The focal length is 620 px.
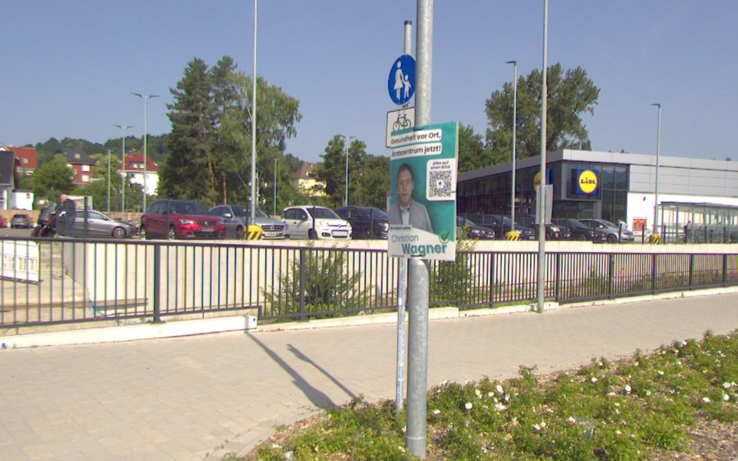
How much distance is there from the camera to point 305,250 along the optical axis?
33.5 feet

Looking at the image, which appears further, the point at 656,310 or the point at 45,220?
the point at 45,220

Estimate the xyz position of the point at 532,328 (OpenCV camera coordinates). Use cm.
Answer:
(293, 169, 1120)

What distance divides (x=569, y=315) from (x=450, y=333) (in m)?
4.16

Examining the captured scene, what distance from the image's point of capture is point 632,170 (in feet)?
167

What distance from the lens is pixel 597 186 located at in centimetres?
4940

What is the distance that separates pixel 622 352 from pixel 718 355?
1.43 metres

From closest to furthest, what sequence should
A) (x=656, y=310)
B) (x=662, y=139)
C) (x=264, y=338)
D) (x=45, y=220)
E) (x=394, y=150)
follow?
(x=394, y=150) < (x=264, y=338) < (x=656, y=310) < (x=45, y=220) < (x=662, y=139)

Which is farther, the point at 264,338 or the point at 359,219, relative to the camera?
the point at 359,219

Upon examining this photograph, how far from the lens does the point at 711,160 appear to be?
175ft

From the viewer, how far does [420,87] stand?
400cm

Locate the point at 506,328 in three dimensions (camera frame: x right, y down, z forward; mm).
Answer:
(2414, 1658, 10975)

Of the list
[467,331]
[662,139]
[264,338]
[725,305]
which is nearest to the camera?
[264,338]

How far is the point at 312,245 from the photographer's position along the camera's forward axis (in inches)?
405

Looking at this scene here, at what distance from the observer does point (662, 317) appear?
13.6m

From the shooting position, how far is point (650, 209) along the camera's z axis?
5176 centimetres

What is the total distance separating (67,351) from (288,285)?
8990 mm

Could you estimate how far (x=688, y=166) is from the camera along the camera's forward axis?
52747 mm

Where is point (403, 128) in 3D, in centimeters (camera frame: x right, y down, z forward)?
(23, -66, 419)

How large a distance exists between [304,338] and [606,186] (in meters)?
46.1

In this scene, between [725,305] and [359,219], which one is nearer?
[725,305]

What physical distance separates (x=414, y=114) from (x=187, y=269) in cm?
1432

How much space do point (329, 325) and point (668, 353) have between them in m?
5.10
